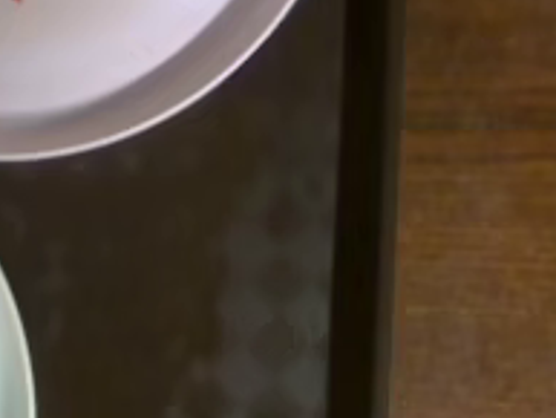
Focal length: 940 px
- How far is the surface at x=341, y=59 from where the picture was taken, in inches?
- It's roughly 10.9 in from the lens.
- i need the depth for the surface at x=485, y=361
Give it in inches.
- The surface at x=485, y=361 sits about 10.6 in away.
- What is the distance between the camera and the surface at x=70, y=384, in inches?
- About 10.2 in.
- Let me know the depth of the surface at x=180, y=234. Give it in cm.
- Roughly 26.6 cm from the viewpoint.
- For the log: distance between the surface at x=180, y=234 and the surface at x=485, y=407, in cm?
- Somewhere around 9.1 cm.
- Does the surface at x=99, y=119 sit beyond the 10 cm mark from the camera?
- yes
